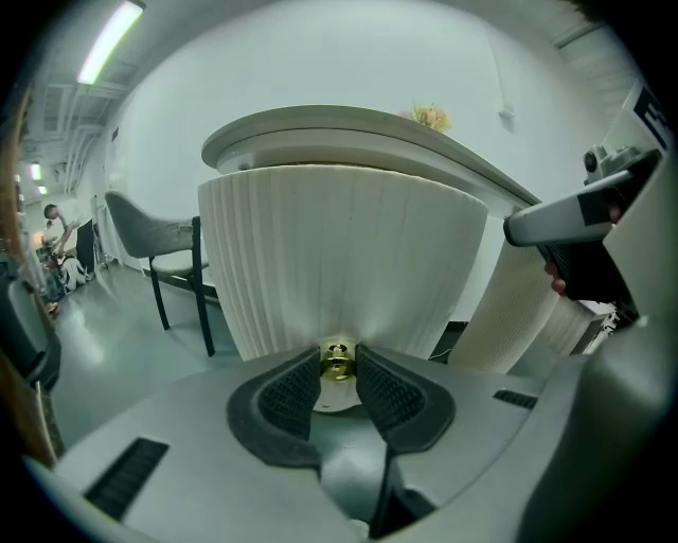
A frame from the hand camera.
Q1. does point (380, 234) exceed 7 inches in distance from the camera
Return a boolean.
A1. false

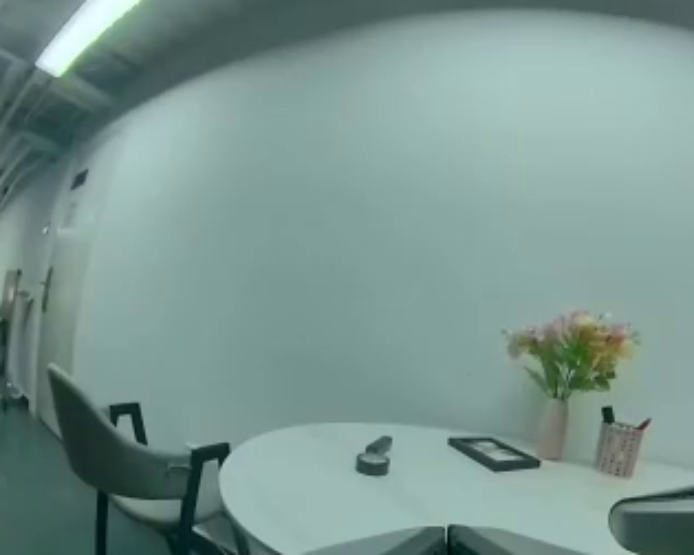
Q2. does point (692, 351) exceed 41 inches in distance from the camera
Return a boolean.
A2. false

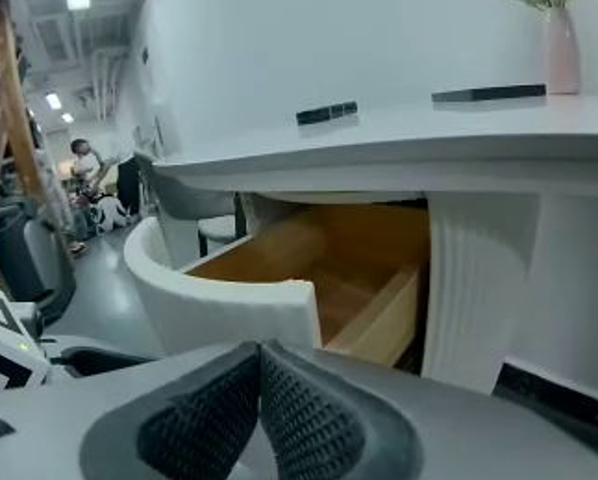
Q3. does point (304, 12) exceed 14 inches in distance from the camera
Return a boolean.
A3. true

